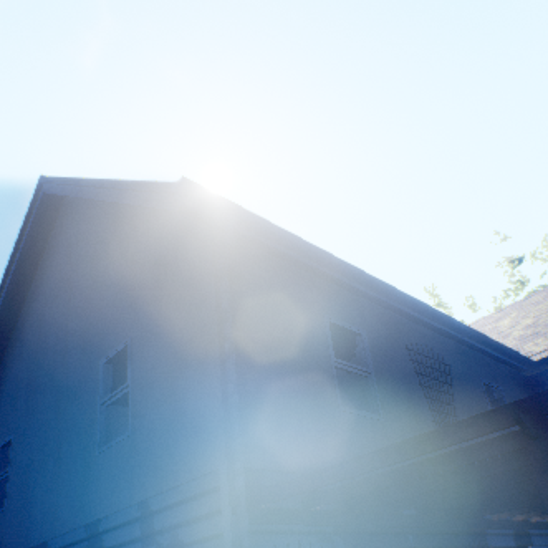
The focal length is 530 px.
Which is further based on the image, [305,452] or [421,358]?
[421,358]

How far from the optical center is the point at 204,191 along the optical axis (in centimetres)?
687

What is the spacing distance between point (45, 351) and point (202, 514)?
6714 mm

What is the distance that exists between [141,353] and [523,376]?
9974 mm

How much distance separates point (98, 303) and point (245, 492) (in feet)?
17.1

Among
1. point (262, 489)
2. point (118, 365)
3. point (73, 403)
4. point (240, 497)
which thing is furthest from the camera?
point (118, 365)

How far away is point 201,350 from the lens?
21.5 ft

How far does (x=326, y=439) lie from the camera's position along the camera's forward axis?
6.78m

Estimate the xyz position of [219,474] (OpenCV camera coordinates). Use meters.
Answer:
(-0.60, 2.19, 5.51)

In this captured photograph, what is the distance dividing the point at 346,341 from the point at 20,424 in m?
6.98

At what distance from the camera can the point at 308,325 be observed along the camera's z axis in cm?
777

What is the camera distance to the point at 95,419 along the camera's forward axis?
8203mm

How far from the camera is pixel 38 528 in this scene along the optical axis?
28.2 feet

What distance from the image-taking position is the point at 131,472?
6.88 meters

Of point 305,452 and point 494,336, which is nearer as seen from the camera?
point 305,452

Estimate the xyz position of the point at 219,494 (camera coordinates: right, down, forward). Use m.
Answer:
(-0.60, 2.37, 5.40)

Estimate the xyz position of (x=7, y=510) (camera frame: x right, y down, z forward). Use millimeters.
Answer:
(-5311, 4692, 9959)

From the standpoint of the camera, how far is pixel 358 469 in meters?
4.53

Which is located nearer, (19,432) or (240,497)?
(240,497)

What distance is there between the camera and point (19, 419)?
1093 centimetres

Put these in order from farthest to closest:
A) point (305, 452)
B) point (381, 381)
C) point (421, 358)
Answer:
point (421, 358) → point (381, 381) → point (305, 452)

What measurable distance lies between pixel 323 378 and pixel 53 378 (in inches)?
223

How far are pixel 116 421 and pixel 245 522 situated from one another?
7.49 m
